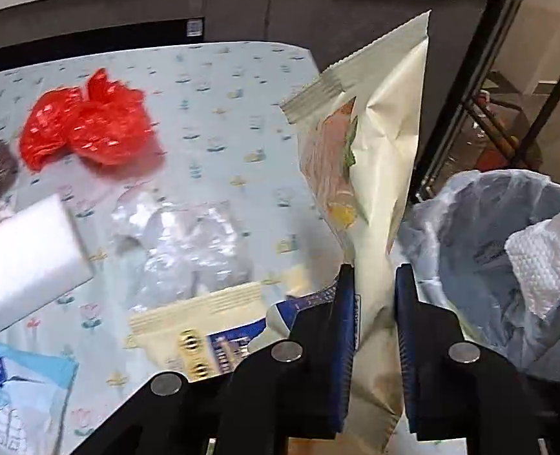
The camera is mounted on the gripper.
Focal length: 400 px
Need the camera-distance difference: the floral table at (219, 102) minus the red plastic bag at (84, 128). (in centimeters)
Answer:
11.4 centimeters
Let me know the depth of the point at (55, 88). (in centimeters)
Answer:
41.1 centimeters
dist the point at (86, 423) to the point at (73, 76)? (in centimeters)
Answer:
38.9 centimeters
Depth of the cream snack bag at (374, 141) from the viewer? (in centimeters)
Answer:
11.5 centimeters
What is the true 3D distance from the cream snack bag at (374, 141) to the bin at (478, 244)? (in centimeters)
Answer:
43.1 centimeters
